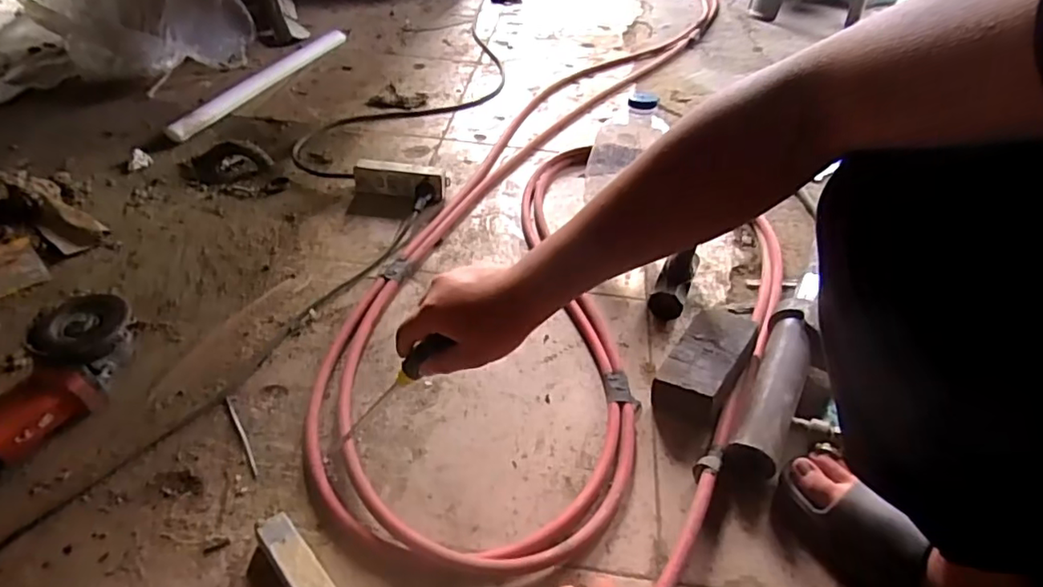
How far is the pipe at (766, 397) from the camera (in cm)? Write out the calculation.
Opposite edges: (799, 310), (745, 478)
Real size ≈ 21.0 cm
Size in the image = √((799 − 745)² + (478 − 310)²) = 176 px
Focal length ≈ 580 px
Depth = focal length × real size / size in the image = 580 × 21.0 / 176 = 69.2 cm
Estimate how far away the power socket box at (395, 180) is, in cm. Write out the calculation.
Opposite edges: (353, 174), (447, 185)
Real size ≈ 15.8 cm
Size in the image = √((447 − 353)² + (185 − 174)²) = 95 px
Depth = focal length × real size / size in the image = 580 × 15.8 / 95 = 96.5 cm
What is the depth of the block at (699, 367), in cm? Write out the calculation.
Opposite edges: (732, 313), (679, 409)
Real size ≈ 13.4 cm
Size in the image = √((732 − 679)² + (409 − 313)²) = 110 px
Depth = focal length × real size / size in the image = 580 × 13.4 / 110 = 70.7 cm
